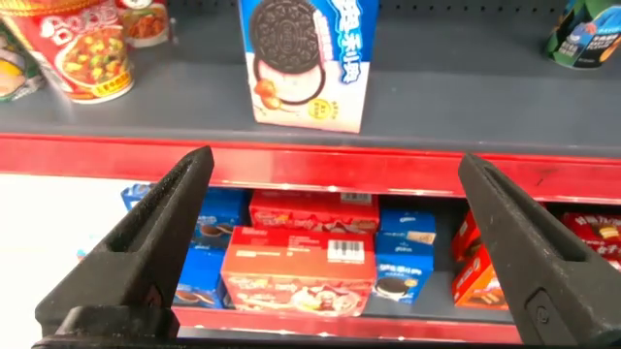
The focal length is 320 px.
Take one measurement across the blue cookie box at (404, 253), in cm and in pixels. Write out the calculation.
Actual size ≈ 17.3 cm
Opposite edges: (402, 301), (406, 210)
Size in the image = sqrt((406 - 402)^2 + (301 - 210)^2) = 91 px
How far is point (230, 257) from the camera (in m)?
0.50
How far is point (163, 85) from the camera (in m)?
0.34
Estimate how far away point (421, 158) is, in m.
0.26
